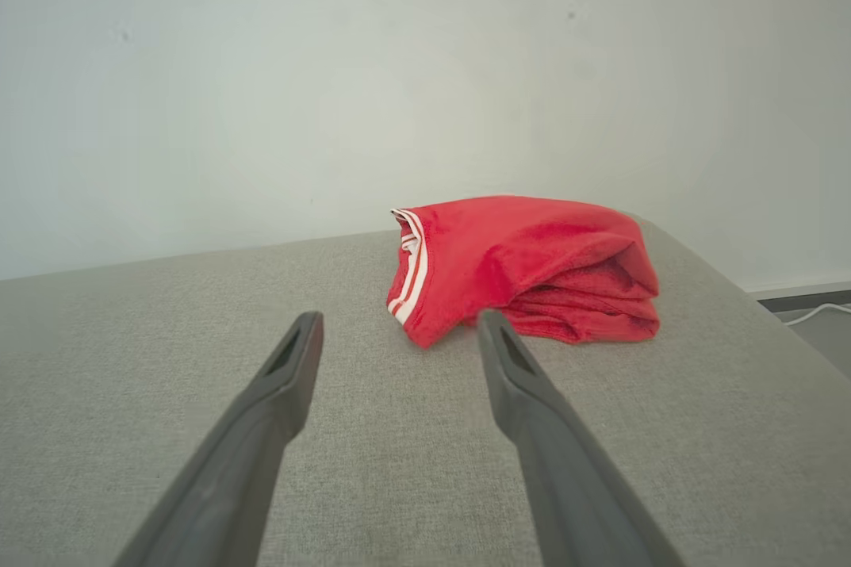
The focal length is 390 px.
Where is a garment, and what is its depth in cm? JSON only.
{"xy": [542, 258], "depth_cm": 26.8}
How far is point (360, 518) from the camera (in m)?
0.194
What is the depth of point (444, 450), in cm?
21.7
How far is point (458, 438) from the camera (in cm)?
22.3
